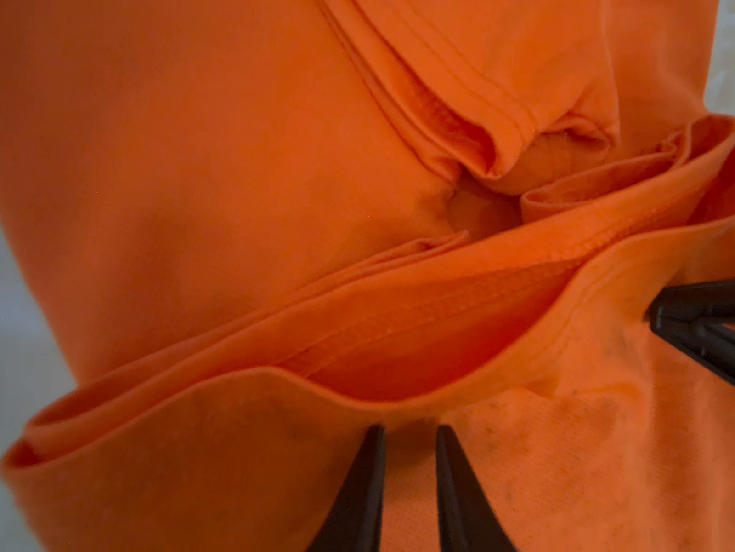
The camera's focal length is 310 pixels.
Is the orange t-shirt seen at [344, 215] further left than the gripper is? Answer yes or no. yes
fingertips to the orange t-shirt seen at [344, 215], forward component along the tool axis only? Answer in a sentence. To be level with the orange t-shirt seen at [344, 215], the gripper must still advance 2.5 centimeters.
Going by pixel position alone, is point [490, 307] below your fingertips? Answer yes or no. No.
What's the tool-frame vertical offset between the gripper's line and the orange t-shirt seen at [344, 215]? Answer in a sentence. Aligning the fingers with the orange t-shirt seen at [344, 215], as seen in the wrist camera, takes a vertical move of 6.0 centimeters up.
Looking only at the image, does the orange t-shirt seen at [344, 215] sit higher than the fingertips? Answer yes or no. Yes.
